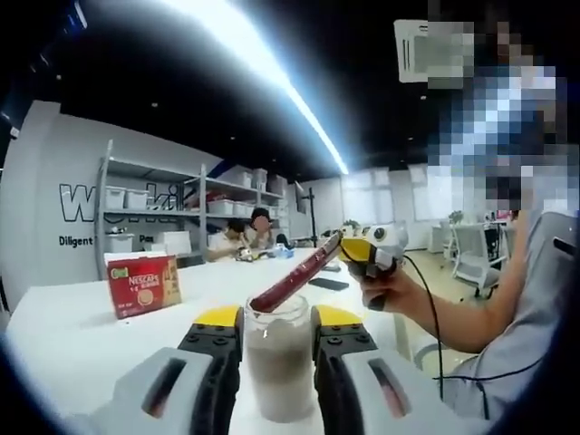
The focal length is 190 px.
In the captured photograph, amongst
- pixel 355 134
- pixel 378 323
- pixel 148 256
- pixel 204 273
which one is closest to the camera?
pixel 378 323

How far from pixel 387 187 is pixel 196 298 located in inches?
209.14

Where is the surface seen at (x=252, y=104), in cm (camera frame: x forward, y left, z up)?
(220.8, 41.9, 153.5)

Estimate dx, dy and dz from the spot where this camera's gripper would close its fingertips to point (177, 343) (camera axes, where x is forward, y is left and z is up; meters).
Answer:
(0.174, 0.225, -0.214)

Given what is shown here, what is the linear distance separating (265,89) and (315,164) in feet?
9.92

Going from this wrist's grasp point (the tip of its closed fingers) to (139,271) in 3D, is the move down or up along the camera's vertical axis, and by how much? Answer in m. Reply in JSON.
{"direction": "down", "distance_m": 0.097}

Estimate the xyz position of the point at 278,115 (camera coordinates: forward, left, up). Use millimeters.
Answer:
(2539, 74, 1537)

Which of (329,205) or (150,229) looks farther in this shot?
(329,205)

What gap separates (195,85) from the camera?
1.61 m

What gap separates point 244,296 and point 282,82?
2.05m

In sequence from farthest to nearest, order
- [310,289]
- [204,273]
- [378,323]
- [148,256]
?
[204,273] > [310,289] > [148,256] > [378,323]

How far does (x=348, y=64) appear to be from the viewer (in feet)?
4.83

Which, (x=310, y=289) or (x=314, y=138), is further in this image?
(x=314, y=138)

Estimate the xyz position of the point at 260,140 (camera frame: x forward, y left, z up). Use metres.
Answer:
(3.257, 0.421, 1.443)

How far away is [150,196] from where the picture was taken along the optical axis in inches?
93.32

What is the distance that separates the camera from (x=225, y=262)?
1.38 metres

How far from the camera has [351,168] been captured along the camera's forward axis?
5029 mm

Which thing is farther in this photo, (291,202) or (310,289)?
(291,202)

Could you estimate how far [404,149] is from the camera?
3565 mm

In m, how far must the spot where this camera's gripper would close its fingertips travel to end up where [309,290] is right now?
0.59

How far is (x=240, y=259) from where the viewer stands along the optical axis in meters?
1.44

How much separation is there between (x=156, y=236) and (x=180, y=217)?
2.356 feet

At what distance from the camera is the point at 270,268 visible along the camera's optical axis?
1.10 m

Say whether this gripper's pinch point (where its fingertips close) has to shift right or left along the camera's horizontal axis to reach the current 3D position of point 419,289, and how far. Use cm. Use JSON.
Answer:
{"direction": "right", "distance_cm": 23.9}

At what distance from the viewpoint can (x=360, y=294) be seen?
566mm

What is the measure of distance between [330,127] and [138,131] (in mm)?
3186

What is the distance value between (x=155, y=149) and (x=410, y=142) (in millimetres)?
4916
